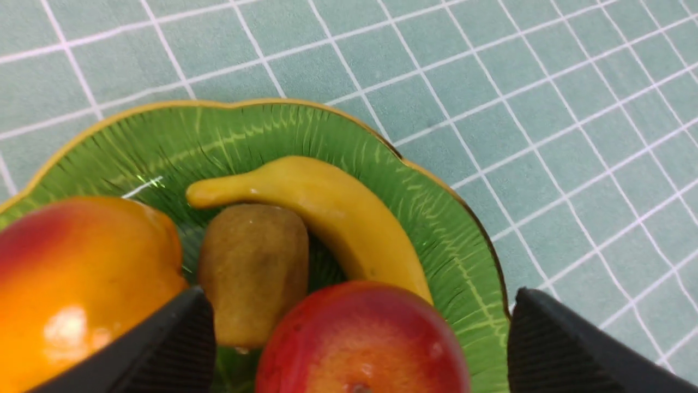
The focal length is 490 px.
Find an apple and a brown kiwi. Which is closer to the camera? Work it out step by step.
Apple: at (362, 339), depth ≈ 16.3 cm
Brown kiwi: at (253, 268), depth ≈ 20.6 cm
Compare the depths: 16.3 < 20.6
Closer to the camera: apple
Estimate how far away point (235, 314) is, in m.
0.20
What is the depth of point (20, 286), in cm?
15.3
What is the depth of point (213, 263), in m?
0.21
